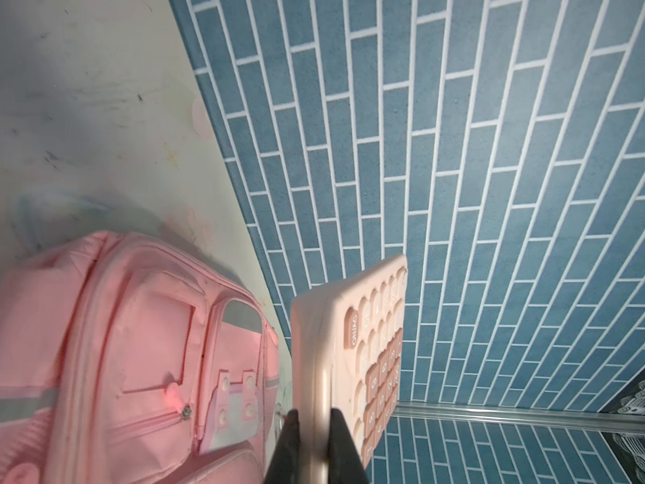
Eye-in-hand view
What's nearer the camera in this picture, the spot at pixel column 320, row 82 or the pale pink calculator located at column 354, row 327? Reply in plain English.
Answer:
In this photo, of the spot at pixel column 320, row 82 and the pale pink calculator located at column 354, row 327, the one closer to the camera is the pale pink calculator located at column 354, row 327.
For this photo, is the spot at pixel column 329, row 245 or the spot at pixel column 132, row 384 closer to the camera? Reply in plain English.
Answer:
Checking the spot at pixel column 329, row 245 against the spot at pixel column 132, row 384, the one with less depth is the spot at pixel column 132, row 384.
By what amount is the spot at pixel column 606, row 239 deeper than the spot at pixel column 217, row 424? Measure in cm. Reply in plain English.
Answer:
The range offset of the spot at pixel column 606, row 239 beyond the spot at pixel column 217, row 424 is 19.0 cm.
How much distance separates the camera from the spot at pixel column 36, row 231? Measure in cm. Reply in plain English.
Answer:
The distance from the camera to the spot at pixel column 36, row 231 is 18.8 cm.
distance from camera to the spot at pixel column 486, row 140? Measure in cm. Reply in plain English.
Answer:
The camera is separated from the spot at pixel column 486, row 140 by 42.6 cm.
